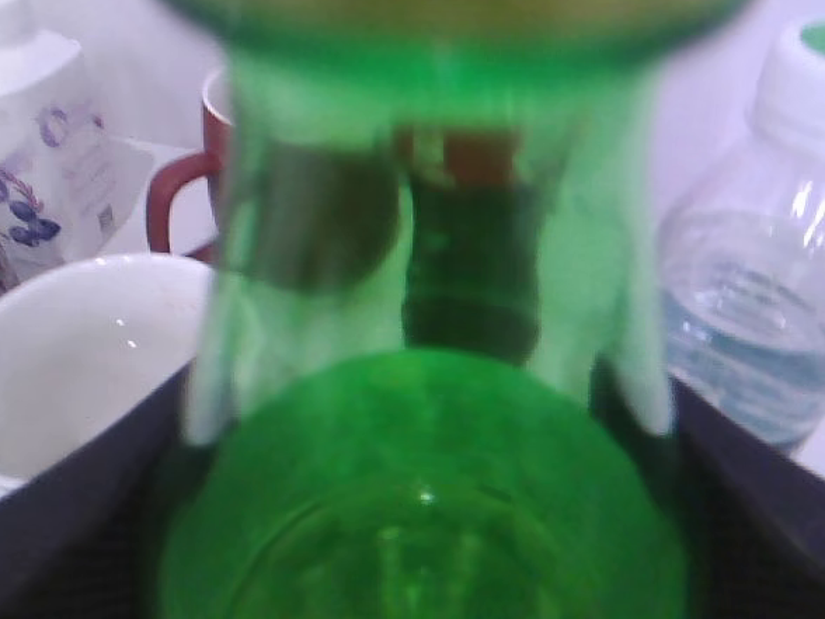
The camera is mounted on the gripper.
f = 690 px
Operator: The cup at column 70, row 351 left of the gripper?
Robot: Yes.
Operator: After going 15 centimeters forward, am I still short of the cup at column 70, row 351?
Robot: No.
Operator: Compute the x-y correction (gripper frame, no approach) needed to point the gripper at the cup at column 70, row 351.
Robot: Left 10.4 centimeters; down 4.1 centimeters.
